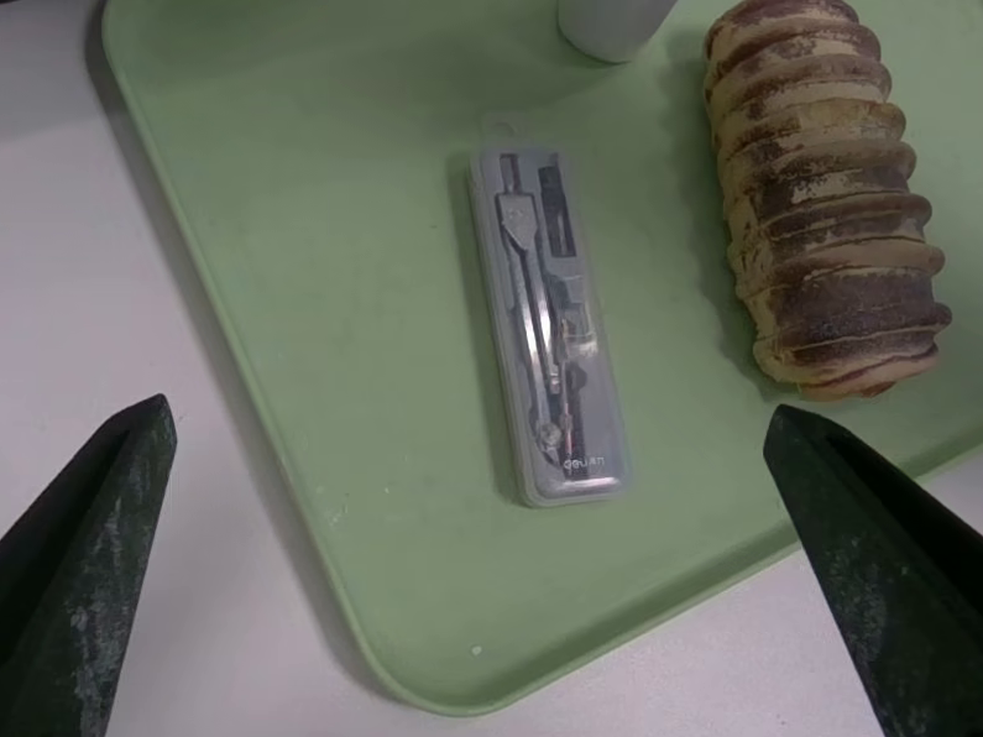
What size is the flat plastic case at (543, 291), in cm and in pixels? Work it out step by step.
Physical span ≈ 12.0 cm
Edge pixels: (519, 147), (578, 497)
Span in the image = √((578 - 519)² + (497 - 147)²) = 355 px
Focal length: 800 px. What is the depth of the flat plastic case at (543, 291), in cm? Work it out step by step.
Distance = focal length × physical span / span in the image = 800 × 12.0 / 355 = 27.0 cm
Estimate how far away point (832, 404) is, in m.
0.291
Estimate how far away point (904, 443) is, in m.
0.295
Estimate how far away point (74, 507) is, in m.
0.094
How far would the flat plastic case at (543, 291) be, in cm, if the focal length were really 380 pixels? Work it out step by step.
Distance = focal length × physical span / span in the image = 380 × 12.0 / 355 = 12.8 cm
